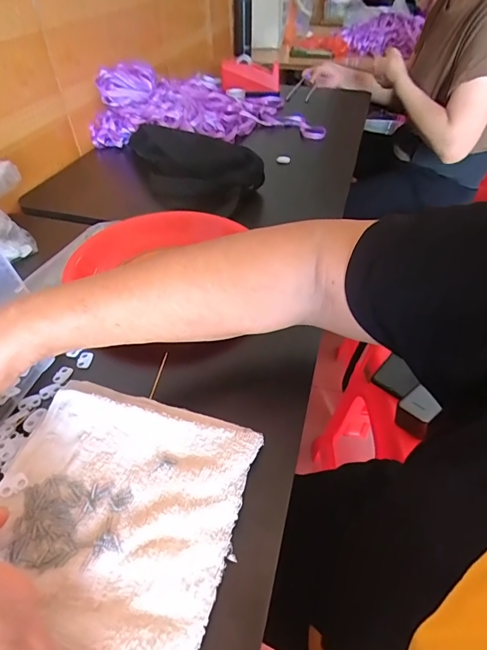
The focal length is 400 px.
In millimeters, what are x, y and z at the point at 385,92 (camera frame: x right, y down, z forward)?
(379, -618, 1053)

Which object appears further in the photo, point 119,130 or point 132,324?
point 119,130

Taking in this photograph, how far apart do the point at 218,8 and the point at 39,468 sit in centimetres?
148.6

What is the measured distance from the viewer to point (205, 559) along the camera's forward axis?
0.805 feet

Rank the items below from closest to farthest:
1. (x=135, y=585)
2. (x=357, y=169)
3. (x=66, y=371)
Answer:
(x=135, y=585) < (x=66, y=371) < (x=357, y=169)

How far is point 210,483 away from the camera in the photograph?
0.894 feet

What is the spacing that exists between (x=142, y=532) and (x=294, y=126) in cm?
80.6

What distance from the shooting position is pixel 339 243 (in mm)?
285

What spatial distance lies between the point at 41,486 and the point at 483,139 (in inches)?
48.26

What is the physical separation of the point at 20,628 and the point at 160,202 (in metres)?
0.564

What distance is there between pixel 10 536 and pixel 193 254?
0.737 ft

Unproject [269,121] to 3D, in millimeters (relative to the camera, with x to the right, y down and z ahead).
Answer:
(54, -425, 829)

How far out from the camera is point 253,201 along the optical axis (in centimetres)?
64.2

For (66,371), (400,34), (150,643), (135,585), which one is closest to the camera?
(150,643)

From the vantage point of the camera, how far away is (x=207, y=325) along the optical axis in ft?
0.984

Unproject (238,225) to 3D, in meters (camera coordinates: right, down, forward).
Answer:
(-0.007, -0.129, 0.515)

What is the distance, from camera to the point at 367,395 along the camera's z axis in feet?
2.485

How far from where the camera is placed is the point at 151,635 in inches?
8.46

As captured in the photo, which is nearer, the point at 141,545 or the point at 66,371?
the point at 141,545

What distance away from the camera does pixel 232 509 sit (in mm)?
269

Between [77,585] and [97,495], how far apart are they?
2.09 inches

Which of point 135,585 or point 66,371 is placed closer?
point 135,585

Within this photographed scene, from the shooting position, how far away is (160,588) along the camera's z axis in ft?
0.759
